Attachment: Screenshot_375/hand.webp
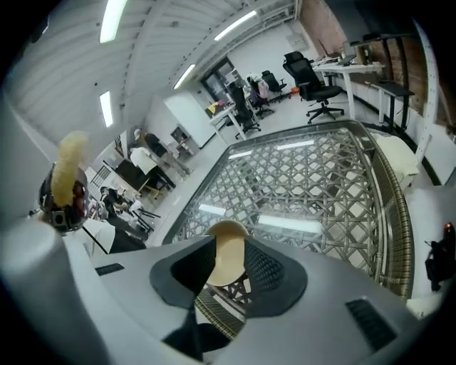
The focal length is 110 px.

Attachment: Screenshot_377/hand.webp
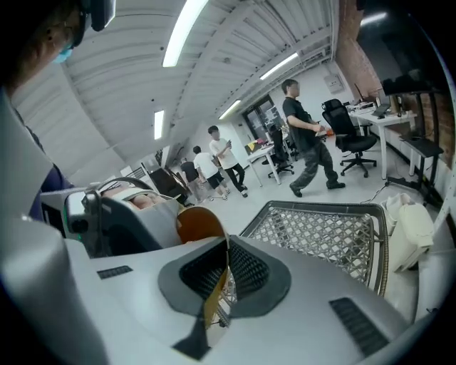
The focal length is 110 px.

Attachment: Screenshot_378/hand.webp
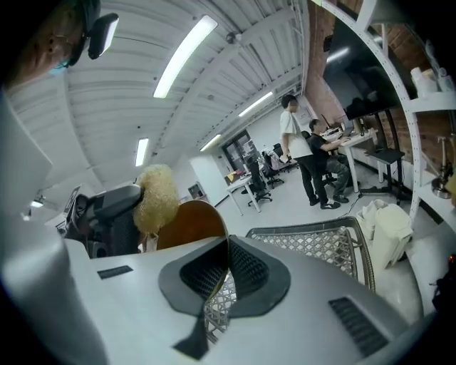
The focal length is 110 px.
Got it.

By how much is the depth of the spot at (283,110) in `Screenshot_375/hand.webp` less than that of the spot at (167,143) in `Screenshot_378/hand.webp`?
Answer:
1.1 ft
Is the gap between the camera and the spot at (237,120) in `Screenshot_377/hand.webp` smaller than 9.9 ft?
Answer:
no
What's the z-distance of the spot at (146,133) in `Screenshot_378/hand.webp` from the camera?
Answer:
6.4 ft
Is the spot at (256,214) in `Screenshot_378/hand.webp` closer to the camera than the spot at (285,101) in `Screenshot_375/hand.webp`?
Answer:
yes
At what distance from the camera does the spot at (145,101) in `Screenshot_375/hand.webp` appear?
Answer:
8.0 ft
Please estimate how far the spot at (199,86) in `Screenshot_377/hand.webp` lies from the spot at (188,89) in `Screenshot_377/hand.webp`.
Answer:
1.2 ft
